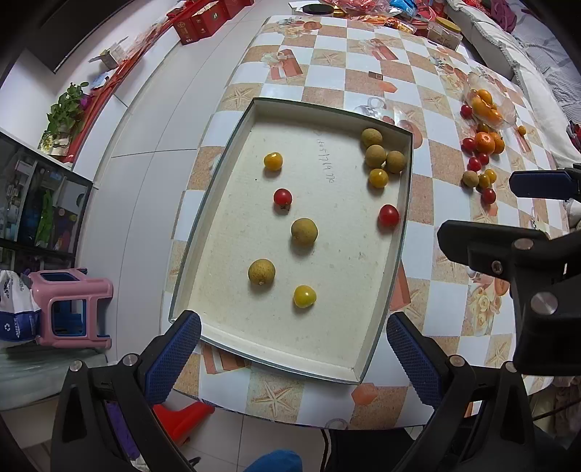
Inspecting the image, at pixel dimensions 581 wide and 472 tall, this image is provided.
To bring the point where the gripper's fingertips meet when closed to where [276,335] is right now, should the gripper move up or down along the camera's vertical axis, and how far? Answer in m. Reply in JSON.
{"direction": "down", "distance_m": 0.059}

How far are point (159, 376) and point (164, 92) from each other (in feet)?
5.445

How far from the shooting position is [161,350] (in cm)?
7.2

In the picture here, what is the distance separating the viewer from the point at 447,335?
0.213m

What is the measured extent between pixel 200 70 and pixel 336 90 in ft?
4.552

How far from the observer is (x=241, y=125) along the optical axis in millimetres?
242

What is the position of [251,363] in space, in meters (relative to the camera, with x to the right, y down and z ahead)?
(-0.046, 0.130, 0.225)

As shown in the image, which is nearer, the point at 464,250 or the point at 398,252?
the point at 464,250

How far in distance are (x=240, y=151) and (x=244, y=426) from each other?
1.045 meters

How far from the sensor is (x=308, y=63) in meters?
0.291

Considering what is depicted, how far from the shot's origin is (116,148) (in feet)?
3.290

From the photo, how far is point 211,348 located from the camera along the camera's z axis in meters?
0.232

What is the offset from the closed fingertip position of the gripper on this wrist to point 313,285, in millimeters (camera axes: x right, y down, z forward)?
(22, 5, 101)

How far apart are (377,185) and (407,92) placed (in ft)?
0.691

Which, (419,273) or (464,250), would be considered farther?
(419,273)

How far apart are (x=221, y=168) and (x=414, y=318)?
0.279 metres

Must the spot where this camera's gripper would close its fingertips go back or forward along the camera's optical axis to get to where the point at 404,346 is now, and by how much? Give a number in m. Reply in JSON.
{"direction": "back", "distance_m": 0.042}

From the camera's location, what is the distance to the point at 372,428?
0.199 meters

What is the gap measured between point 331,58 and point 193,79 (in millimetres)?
1256

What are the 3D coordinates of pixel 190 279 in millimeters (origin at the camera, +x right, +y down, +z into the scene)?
(-116, 36, 234)

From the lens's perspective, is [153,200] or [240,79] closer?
[240,79]

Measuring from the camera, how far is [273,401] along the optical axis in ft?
0.704

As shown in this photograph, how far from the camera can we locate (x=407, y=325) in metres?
0.092

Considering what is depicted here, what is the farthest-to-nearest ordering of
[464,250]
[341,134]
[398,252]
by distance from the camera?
[341,134] > [398,252] > [464,250]

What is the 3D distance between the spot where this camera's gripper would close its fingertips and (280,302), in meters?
0.104

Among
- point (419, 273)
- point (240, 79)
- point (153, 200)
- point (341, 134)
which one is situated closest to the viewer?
point (419, 273)

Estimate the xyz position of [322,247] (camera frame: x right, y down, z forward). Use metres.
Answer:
(0.032, 0.000, 0.237)
